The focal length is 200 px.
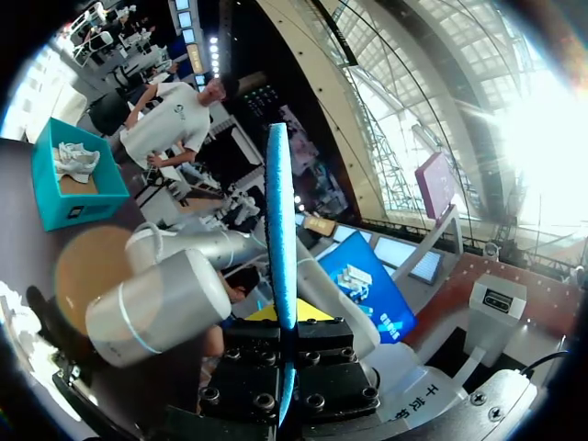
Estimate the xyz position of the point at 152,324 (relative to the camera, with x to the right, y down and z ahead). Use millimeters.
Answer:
(-138, 98, 136)

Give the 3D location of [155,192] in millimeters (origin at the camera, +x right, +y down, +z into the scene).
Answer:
(-1765, -423, 2044)

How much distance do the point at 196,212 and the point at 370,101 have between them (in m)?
4.879

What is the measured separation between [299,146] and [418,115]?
11.093 feet

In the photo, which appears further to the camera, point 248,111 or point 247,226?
point 248,111

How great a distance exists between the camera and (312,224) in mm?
5734

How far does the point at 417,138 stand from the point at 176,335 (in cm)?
500.0

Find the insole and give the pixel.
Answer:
[280, 239]

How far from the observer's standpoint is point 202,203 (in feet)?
11.955

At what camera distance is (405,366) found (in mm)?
367

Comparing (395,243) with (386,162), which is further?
(386,162)

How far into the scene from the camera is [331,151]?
17.218ft

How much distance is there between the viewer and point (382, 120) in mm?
4138

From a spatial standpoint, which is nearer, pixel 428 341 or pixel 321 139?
pixel 428 341

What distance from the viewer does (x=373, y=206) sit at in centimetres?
551.3

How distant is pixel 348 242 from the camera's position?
1.420m

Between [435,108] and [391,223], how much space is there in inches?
126.76

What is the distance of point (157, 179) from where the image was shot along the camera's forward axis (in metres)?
1.794
